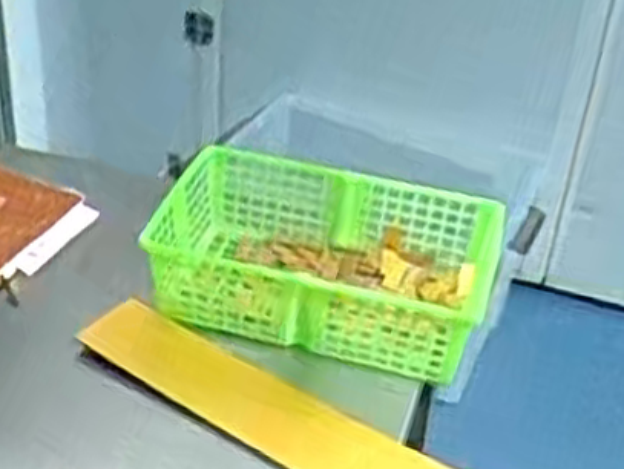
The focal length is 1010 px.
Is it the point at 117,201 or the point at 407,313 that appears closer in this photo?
the point at 407,313

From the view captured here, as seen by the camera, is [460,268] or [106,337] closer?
[106,337]

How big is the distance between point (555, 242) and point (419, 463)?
1.378 m

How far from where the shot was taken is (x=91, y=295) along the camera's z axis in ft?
3.436

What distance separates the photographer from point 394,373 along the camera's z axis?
0.992 metres

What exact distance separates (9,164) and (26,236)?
158 millimetres

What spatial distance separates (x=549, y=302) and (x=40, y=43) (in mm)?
1230

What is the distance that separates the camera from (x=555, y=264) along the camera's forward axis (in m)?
2.256

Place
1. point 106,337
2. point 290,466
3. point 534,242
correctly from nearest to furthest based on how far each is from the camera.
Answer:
point 290,466 → point 106,337 → point 534,242

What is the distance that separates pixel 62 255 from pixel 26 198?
0.089 metres

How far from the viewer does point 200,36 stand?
2.120 metres

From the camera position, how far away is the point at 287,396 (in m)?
0.910

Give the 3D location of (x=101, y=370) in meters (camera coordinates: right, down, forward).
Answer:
(-0.199, 0.129, 0.949)

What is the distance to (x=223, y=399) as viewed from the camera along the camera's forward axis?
2.999 ft

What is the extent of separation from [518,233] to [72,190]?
103.2 cm

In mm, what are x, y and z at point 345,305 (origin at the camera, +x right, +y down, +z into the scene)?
(31, 67, 950)

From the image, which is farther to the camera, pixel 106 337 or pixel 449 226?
pixel 449 226

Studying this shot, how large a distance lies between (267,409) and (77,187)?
0.443 m

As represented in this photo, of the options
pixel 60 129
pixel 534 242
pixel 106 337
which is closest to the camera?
pixel 106 337

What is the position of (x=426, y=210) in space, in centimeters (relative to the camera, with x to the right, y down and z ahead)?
(12.0, -2.5, 107.6)

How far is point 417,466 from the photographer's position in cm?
85.8

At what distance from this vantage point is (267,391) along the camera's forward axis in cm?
91.5

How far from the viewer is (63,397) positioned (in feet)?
3.069
